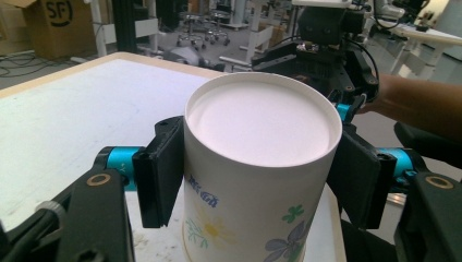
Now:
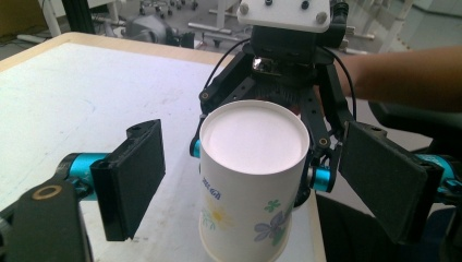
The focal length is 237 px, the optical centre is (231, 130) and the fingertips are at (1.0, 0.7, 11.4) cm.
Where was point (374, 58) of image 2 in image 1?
[405, 80]
